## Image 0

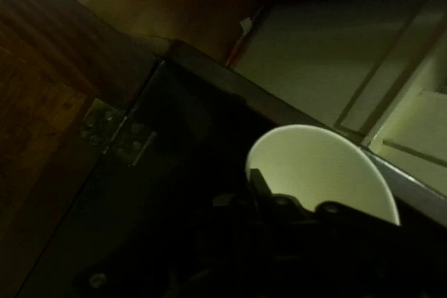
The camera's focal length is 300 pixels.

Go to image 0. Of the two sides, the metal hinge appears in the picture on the left.
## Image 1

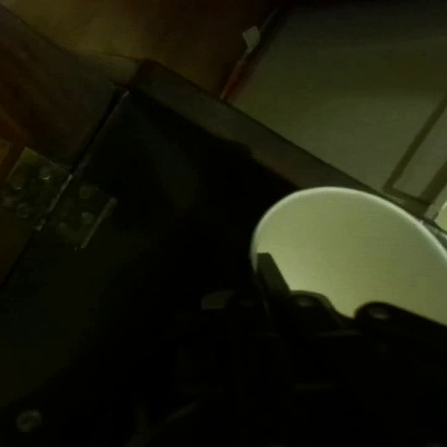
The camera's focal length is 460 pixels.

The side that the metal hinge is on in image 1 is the left.
